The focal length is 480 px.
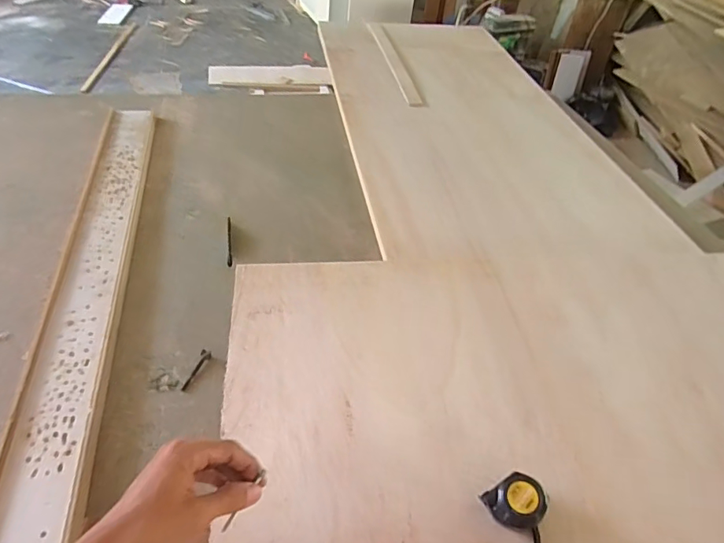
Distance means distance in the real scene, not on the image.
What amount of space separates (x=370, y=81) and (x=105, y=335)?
107.9 cm

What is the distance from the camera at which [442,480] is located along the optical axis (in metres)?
0.608

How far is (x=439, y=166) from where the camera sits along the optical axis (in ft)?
3.844

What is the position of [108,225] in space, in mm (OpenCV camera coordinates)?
(-505, -92, 961)

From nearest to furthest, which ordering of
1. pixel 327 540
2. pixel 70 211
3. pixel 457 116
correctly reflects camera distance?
pixel 327 540
pixel 70 211
pixel 457 116

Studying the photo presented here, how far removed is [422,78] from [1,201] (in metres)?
1.169

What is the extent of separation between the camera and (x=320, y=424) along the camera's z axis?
0.657 meters

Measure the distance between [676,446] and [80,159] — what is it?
4.108ft

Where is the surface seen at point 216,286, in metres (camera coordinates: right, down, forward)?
(-0.270, 0.027, 0.895)

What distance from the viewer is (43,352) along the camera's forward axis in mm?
744

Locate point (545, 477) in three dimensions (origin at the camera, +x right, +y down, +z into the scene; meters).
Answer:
(0.239, 0.267, 0.625)

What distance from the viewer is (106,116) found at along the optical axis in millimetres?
1239

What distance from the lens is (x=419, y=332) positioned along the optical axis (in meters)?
0.773

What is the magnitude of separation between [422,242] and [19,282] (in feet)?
2.423

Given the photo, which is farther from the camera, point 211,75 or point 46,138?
point 211,75

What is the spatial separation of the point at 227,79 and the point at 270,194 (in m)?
1.780

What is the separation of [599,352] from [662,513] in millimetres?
233

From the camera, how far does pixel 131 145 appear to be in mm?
1161

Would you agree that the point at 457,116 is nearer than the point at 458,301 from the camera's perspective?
No

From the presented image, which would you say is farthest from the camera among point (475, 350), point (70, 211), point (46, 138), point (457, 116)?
point (457, 116)

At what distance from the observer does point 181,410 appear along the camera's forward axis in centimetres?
72.9

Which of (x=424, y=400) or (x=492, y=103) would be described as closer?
(x=424, y=400)

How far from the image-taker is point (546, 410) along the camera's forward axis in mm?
695
